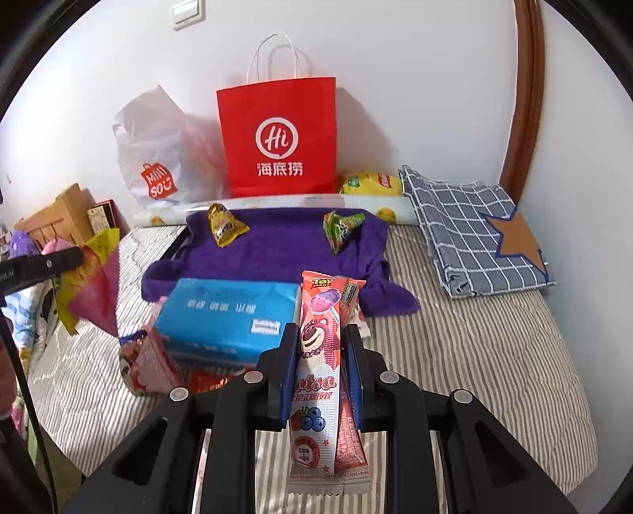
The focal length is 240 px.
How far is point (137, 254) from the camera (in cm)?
39.9
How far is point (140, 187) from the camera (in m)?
0.438
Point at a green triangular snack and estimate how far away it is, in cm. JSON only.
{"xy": [340, 229], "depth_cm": 36.4}
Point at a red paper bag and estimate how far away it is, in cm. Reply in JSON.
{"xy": [277, 138], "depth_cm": 40.4}
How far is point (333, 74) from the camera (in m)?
0.387
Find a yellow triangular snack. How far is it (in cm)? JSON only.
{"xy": [223, 225], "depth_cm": 39.4}
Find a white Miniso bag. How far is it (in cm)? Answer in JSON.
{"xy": [158, 158], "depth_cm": 38.1}
